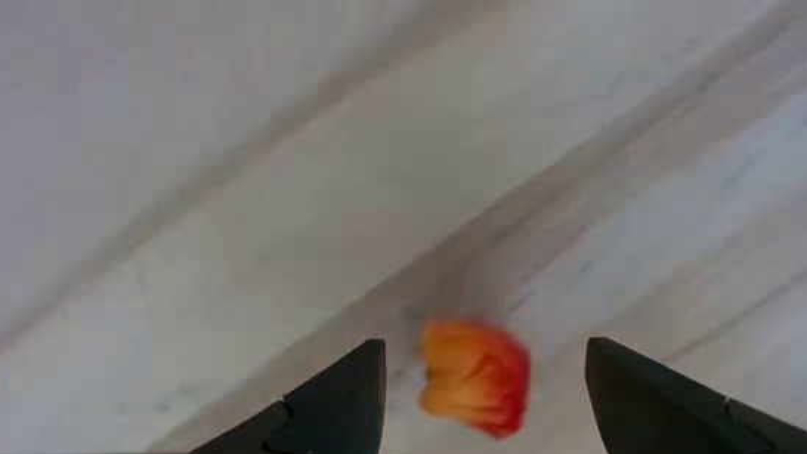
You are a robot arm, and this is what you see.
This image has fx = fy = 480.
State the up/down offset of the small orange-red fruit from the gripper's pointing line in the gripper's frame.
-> down 0.8 centimeters
